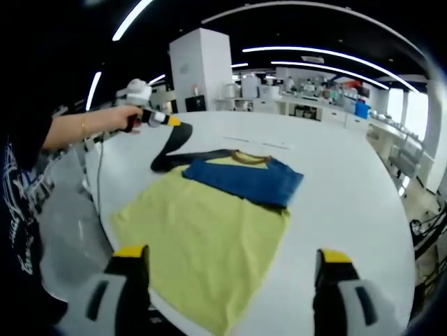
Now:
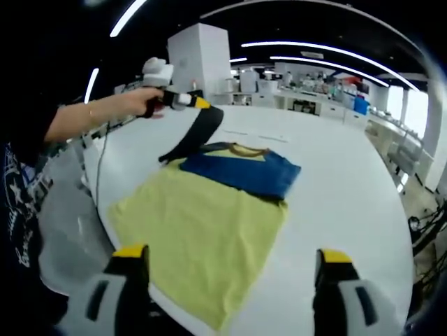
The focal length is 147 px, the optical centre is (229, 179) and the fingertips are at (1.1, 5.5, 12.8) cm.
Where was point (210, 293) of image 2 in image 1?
[212, 300]
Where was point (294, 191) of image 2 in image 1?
[296, 199]
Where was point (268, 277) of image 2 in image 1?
[271, 285]
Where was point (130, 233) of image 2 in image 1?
[132, 240]
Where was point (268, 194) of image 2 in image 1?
[270, 203]
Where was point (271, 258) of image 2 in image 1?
[273, 266]
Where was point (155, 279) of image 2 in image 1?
[156, 286]
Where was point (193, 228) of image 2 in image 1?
[196, 236]
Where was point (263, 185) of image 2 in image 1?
[265, 194]
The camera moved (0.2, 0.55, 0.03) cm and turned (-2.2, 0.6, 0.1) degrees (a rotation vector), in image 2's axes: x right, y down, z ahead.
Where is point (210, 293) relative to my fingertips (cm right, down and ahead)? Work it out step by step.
Match in image 1: (212, 300)
Lens distortion: too large to triangulate
Depth ≈ 15.5 cm
Right of the camera ≈ -2.7 cm
Down from the camera ≈ 15.5 cm
Offset = (right, down, depth) - fingertips = (-2.7, 15.5, 15.5) - (1.1, 5.5, 12.8) = (-3.8, 10.0, 2.7) cm
Between the fingers? no
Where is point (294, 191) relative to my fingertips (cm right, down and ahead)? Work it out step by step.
Match in image 1: (296, 199)
Lens distortion: small
Without the rotation = (296, 199) rotated by (2.2, -0.6, -0.1) degrees = (294, 193)
Disparity in y = 193 - 191 = 2 px, too small to triangulate
Depth ≈ 30.1 cm
Right of the camera ≈ 14.2 cm
Down from the camera ≈ 2.6 cm
Offset = (right, down, depth) - fingertips = (14.2, 2.6, 30.1) - (1.1, 5.5, 12.8) = (13.1, -2.9, 17.3) cm
Between the fingers? no
